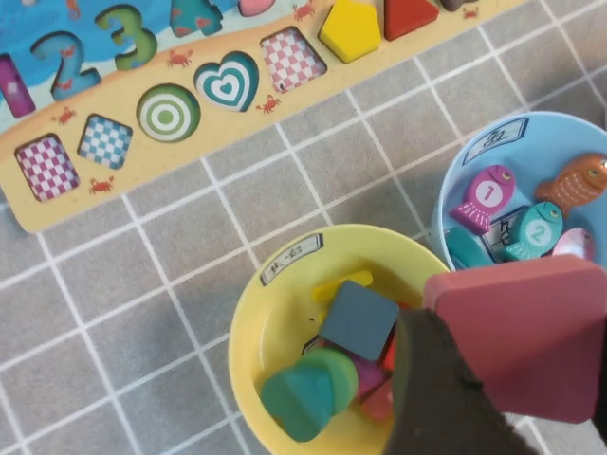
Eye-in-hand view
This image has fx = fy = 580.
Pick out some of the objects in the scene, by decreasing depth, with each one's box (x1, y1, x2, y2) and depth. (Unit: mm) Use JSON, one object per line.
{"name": "yellow pentagon block", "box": [319, 0, 381, 64], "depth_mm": 333}
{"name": "teal heart block", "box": [194, 51, 259, 112], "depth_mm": 329}
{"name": "pink fish toy", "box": [552, 228, 596, 261], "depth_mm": 325}
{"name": "pink fish toy", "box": [450, 165, 516, 235], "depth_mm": 324}
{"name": "blue bowl", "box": [431, 112, 607, 270], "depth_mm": 323}
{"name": "teal fish toy", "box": [504, 202, 563, 261], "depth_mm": 321}
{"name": "wooden puzzle board", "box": [0, 0, 525, 232], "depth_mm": 319}
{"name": "brown fish toy", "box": [535, 153, 607, 218], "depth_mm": 314}
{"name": "teal fish toy", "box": [445, 226, 494, 270], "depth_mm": 310}
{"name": "yellow bowl", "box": [229, 225, 448, 455], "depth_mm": 305}
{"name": "purple block", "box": [345, 352, 386, 398], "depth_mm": 291}
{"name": "dark gray square block", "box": [320, 281, 399, 361], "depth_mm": 284}
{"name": "green round block", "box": [297, 348, 359, 415], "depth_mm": 279}
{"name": "green round block", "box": [261, 365, 334, 443], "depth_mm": 275}

